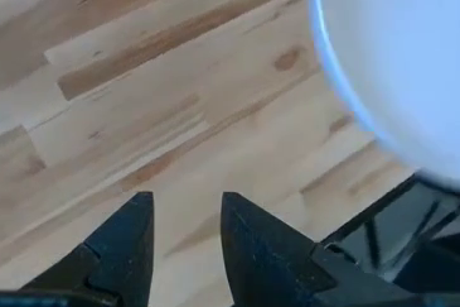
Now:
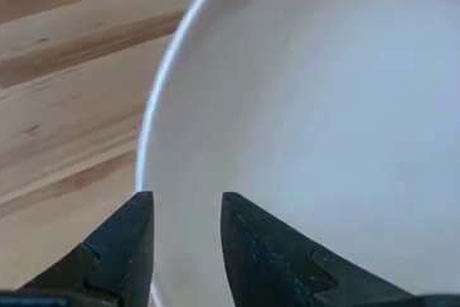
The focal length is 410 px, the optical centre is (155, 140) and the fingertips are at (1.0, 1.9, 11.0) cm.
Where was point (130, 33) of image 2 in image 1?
[171, 36]
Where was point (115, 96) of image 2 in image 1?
[165, 94]
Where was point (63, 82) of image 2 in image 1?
[118, 88]
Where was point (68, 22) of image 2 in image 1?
[116, 34]
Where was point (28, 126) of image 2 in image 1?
[93, 131]
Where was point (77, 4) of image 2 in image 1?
[122, 17]
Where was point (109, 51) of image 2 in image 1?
[155, 54]
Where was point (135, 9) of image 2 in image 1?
[173, 14]
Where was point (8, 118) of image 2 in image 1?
[74, 125]
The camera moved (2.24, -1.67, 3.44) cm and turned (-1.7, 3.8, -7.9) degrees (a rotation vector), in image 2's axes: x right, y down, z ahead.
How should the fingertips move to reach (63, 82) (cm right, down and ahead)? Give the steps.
In image 1: (118, 88)
Lens distortion: small
Corrected for the turn = (118, 88) rotated by (1.7, -3.8, 7.9) degrees = (99, 69)
Parallax in x = 99 − 63 = 36 px
Pixels from centre = 99 − 155 = -56 px
Depth = (focal length × move right − pixels from centre × move ahead) / parallax = (410 × 2.24 − (-56) × 3.44) / 36 = (918.4 − (-192.64)) / 36 = 1111.04 / 36 = 30.9 cm
Right of the camera = (x − centre x) × depth / focal length = (63 − 155) × 30.9 / 410 = -6.9 cm
Down from the camera = (y − centre y) × depth / focal length = (82 − 140) × 30.9 / 410 = -4.4 cm
From the fingertips = (right, down, depth) − fingertips = (-6.9, -4.4, 30.9) − (1.0, 1.9, 11.0) = (-7.9, -6.3, 19.9) cm
Between the fingers? no
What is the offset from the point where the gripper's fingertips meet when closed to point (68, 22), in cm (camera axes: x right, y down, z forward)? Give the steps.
In image 1: (116, 34)
Lens distortion: small
Corrected for the turn = (116, 34) rotated by (1.7, -3.8, 7.9) degrees = (104, 14)
Parallax in x = 104 − 68 = 36 px
Pixels from centre = 104 − 155 = -51 px
Depth = (focal length × move right − pixels from centre × move ahead) / parallax = (410 × 2.24 − (-51) × 3.44) / 36 = (918.4 − (-175.44)) / 36 = 1093.84 / 36 = 30.4 cm
Right of the camera = (x − centre x) × depth / focal length = (68 − 155) × 30.4 / 410 = -6.5 cm
Down from the camera = (y − centre y) × depth / focal length = (22 − 140) × 30.4 / 410 = -8.7 cm
From the fingertips = (right, down, depth) − fingertips = (-6.5, -8.7, 30.4) − (1.0, 1.9, 11.0) = (-7.5, -10.6, 19.4) cm
Between the fingers? no
